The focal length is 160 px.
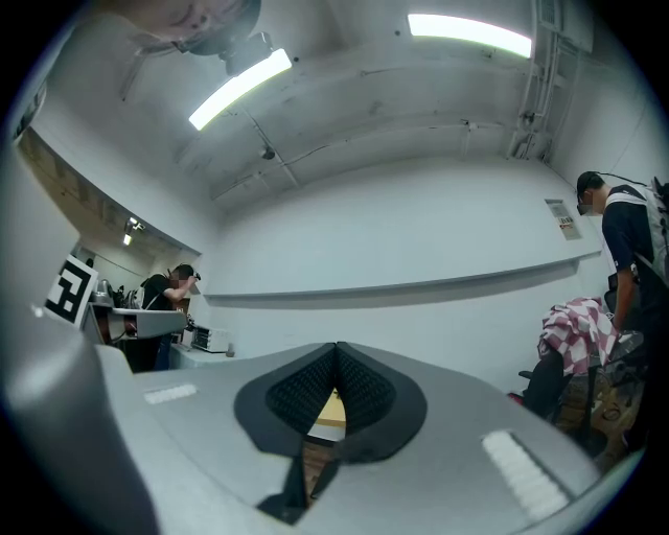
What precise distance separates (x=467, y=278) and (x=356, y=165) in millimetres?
1830

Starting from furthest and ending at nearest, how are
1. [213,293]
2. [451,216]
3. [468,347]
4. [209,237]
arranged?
[209,237]
[213,293]
[451,216]
[468,347]

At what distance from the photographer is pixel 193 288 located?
2001 mm

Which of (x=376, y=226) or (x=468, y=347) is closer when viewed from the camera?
(x=468, y=347)

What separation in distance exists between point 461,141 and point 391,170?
3.231ft

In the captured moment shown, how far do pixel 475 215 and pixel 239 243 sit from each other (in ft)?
9.591

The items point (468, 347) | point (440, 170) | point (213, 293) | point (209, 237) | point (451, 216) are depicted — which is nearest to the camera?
point (468, 347)

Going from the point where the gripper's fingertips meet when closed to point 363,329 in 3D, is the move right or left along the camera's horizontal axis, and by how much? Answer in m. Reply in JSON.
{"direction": "right", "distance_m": 0.241}

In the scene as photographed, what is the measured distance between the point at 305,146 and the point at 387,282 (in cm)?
200.6

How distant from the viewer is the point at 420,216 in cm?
136.5

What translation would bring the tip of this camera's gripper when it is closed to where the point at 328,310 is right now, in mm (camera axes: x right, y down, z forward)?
(-65, 385, 1365)

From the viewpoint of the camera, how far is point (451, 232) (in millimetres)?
1208

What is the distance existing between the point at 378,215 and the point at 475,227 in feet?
3.049

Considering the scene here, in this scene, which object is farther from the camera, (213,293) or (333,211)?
(213,293)

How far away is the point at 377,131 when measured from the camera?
1.404 metres

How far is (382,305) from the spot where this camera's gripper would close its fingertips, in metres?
1.329

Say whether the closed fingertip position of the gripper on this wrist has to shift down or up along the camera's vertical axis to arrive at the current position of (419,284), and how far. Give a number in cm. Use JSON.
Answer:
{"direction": "down", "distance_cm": 11.0}

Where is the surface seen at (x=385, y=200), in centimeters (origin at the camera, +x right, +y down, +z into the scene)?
(52.3, -69.6, 157.4)

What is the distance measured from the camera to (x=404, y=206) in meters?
1.470

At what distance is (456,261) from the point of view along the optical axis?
1.105 metres

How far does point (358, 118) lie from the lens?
146.3 cm

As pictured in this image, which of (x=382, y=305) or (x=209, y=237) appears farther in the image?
(x=209, y=237)

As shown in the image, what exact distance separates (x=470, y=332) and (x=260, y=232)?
102.21 inches

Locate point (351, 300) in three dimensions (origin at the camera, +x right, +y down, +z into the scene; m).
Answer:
(0.144, 0.329, 1.440)

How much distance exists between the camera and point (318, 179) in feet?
6.905

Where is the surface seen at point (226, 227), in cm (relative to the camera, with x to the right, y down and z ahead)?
(-202.3, -69.8, 252.0)

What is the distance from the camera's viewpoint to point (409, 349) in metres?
1.116
